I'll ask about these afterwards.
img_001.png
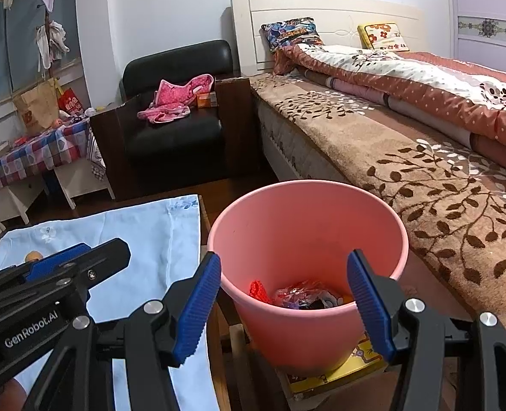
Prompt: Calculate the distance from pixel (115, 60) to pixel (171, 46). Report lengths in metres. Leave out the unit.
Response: 0.45

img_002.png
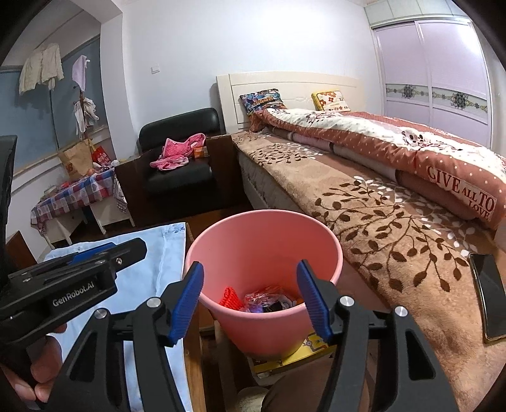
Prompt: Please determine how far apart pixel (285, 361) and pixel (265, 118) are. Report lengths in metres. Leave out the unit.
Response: 1.47

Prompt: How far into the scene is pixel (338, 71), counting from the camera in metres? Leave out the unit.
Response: 1.73

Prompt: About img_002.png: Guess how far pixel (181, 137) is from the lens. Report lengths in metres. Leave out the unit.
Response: 1.60

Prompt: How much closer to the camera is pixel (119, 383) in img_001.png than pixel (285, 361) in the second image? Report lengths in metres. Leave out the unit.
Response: 0.12

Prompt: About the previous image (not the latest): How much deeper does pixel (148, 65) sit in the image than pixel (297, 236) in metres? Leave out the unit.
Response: 1.15

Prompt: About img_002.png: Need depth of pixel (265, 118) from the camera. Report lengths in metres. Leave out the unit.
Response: 1.36

